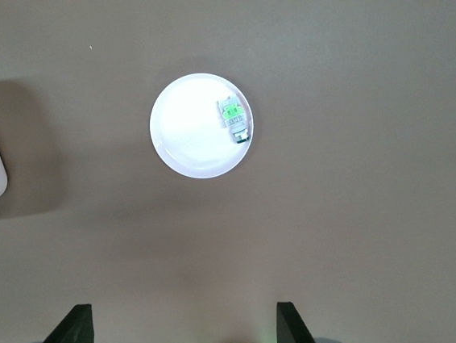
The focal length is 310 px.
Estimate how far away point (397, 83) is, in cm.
53.3
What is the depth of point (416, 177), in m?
0.581
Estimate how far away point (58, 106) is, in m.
0.569
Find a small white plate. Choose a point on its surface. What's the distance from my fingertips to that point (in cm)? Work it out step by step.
Where the fingertips would meet: at (185, 308), depth: about 16.4 cm
Small white plate: at (193, 140), depth: about 57.4 cm
Ahead = object depth - fingertip depth = 57.4 - 16.4 = 41.0 cm
Right of the fingertips: about -1.1 cm
Down from the fingertips: about -15.9 cm
Distance = sqrt(ahead^2 + right^2 + down^2) = sqrt(41.0^2 + (-1.1)^2 + (-15.9)^2) = 44.0 cm
